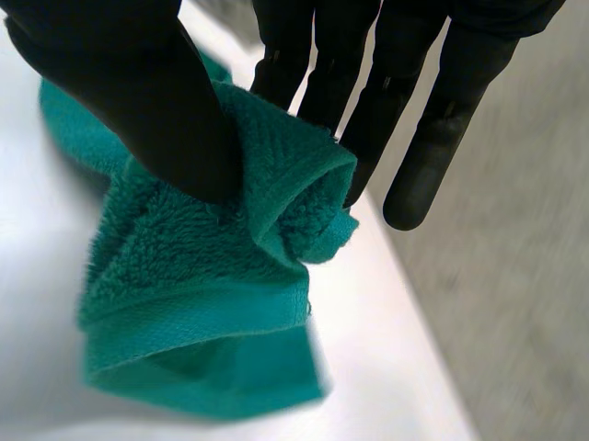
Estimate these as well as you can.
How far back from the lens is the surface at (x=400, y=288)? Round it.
0.65 meters
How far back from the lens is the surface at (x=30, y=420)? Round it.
0.18 meters
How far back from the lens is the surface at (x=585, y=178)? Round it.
0.54 meters
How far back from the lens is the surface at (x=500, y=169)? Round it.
0.61 meters
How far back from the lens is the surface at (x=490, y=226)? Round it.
0.61 meters
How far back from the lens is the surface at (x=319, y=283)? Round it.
0.45 meters
